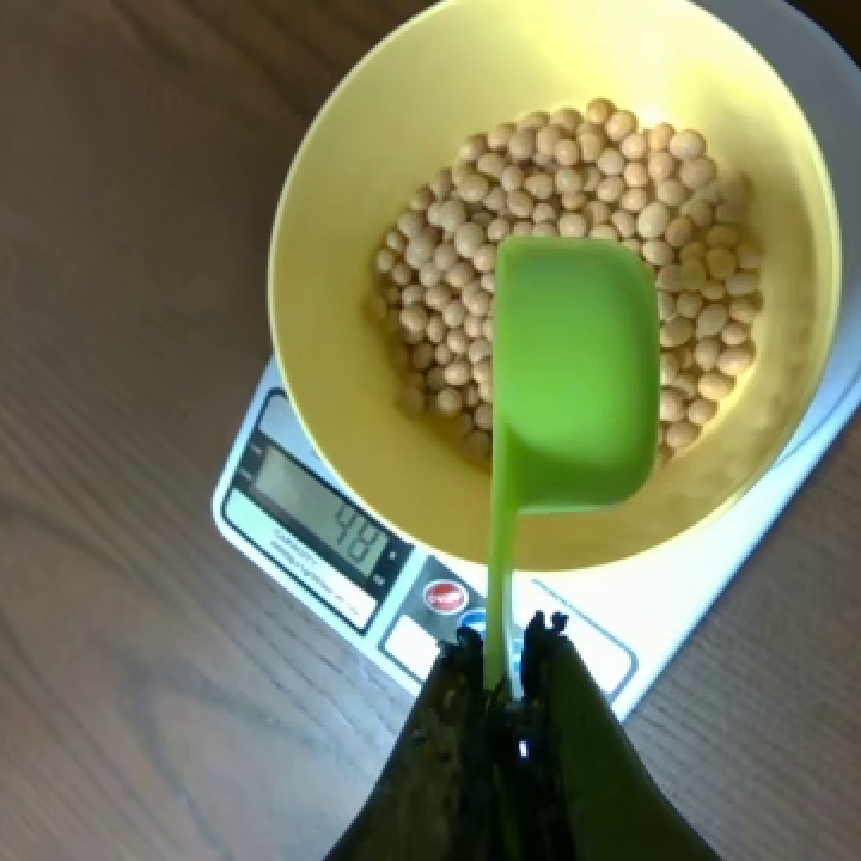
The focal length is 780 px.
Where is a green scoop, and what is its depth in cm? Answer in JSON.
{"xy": [570, 369], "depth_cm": 10.6}
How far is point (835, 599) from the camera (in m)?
0.21
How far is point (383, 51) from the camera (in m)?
0.16
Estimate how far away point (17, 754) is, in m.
0.33
